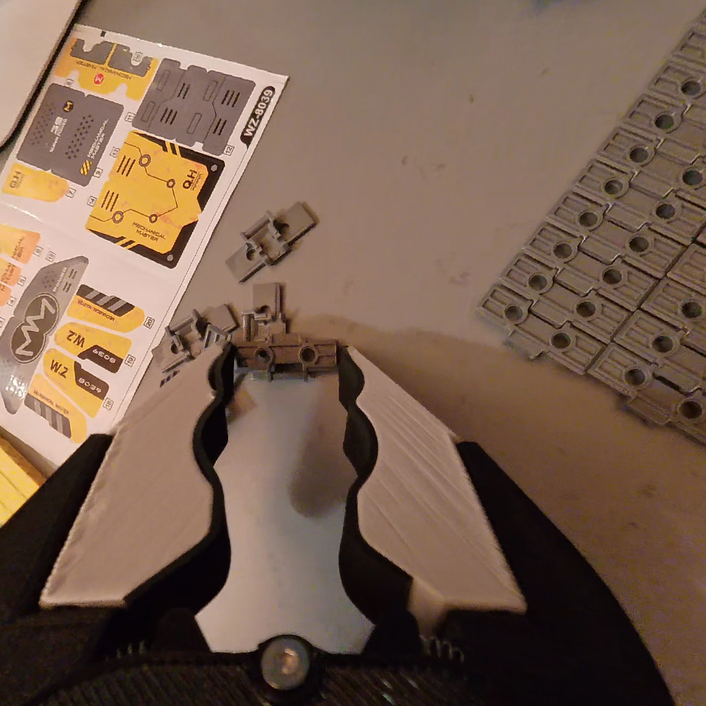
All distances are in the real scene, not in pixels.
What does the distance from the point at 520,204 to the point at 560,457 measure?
8.7 centimetres

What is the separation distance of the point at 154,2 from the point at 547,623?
0.918 feet

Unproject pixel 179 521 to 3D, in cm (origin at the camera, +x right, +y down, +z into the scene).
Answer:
(-3.1, 3.0, 6.8)

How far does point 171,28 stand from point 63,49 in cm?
6.2

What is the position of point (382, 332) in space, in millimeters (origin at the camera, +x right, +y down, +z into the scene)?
(8, -6, 160)

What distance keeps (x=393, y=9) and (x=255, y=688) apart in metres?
0.23

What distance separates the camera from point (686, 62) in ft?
0.52

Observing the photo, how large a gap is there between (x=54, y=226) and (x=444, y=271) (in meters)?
0.18

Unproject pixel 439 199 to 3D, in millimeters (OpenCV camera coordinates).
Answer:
(29, -54, 168)

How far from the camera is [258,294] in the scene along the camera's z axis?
167 millimetres

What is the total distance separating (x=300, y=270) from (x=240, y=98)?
0.08 metres

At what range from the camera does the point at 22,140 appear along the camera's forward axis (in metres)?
0.20

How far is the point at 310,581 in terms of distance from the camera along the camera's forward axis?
143mm

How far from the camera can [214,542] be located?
65 millimetres

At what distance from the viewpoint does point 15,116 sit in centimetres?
20.3

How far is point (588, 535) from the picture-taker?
13.8 centimetres

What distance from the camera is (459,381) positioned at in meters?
0.15

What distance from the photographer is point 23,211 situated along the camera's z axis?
195 millimetres
